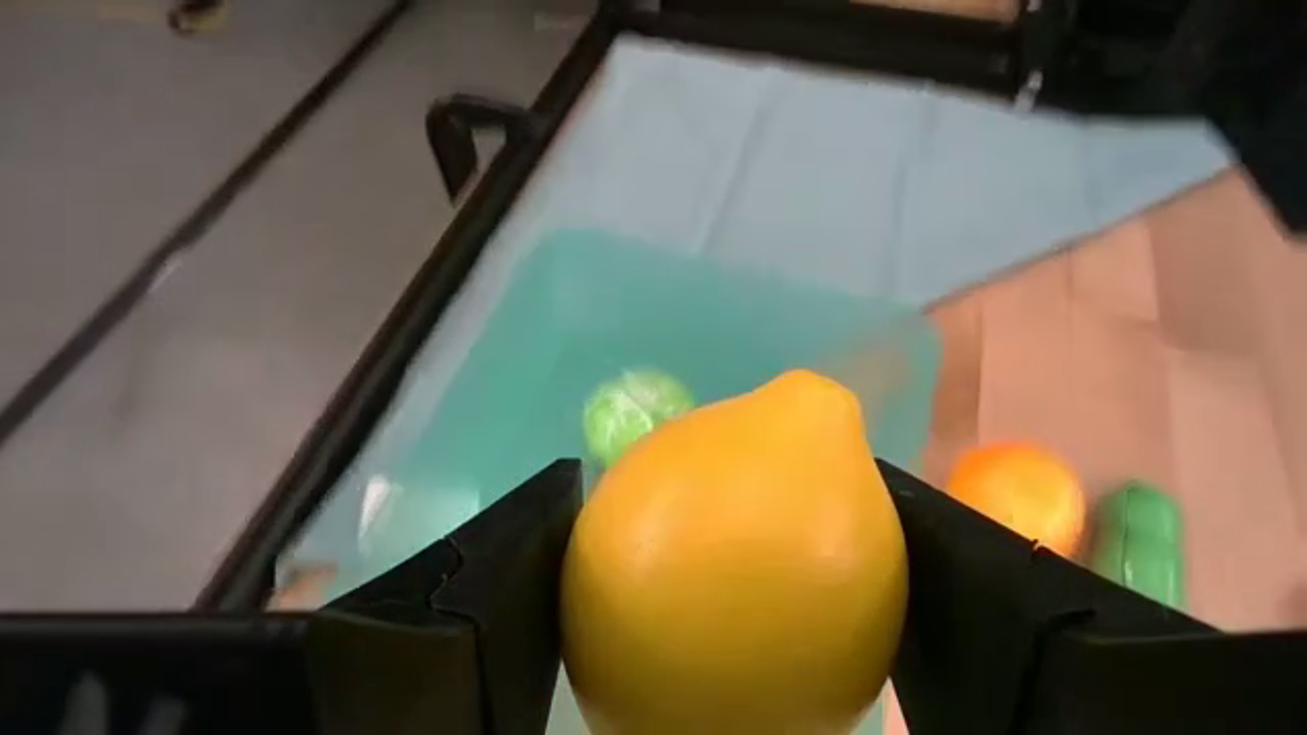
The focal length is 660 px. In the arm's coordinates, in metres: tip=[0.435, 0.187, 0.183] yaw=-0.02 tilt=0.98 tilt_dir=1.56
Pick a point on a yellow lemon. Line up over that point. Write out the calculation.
Yellow lemon: at (738, 552)
Spot straight below the gripper: (720, 489)
Error right in the picture ≈ -0.001 m
Error up in the picture ≈ -0.024 m
Picture right, in the arm's axes = (cos(yaw), sin(yaw)) = (cos(-0.02), sin(-0.02)) = (1.000, -0.020)
Picture up, in the arm's axes = (-sin(yaw), cos(yaw)) = (0.020, 1.000)
Move = error right × picture right + error up × picture up = -0.001 × (1.000, -0.020) + (-0.024) × (0.020, 1.000) = (-0.001, -0.024) m
Goal = tip + move = (0.435, 0.187) + (-0.001, -0.024) = (0.434, 0.163) m
Distance to move = √((-0.001)² + (-0.024)²) = 0.024 m
Lined up before the move (within 0.02 m)? 0.024 ≥ 0.02, so no
